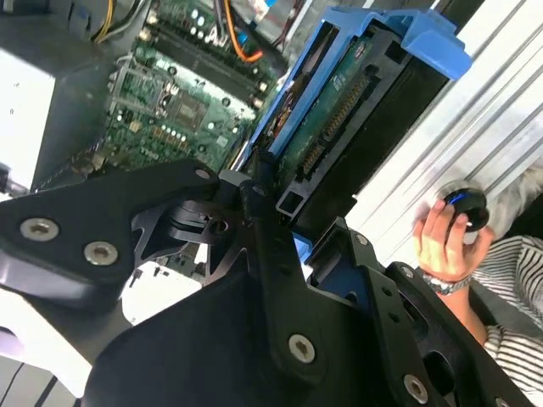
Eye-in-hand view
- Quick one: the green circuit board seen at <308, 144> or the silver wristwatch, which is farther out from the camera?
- The silver wristwatch.
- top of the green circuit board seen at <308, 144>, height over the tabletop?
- Around 0.330 m.
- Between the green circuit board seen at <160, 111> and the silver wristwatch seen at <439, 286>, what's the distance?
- Around 0.502 m.
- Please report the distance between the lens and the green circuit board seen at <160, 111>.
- Around 0.439 m.
